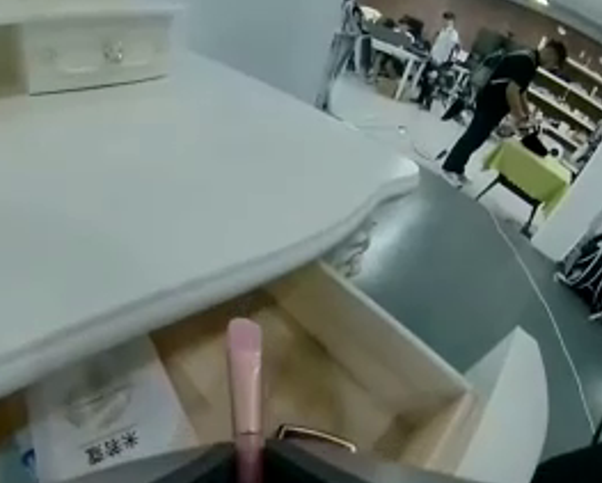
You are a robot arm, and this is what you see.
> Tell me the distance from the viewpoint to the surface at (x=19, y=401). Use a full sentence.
The camera sees the surface at (x=19, y=401) at a depth of 188 mm.
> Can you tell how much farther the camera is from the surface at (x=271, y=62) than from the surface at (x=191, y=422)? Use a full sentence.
Taking the surface at (x=191, y=422) as the reference, the surface at (x=271, y=62) is farther away by 470 mm.
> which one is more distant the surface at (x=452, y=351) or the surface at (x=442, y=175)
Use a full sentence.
Of the two, the surface at (x=452, y=351) and the surface at (x=442, y=175), the farther is the surface at (x=442, y=175).
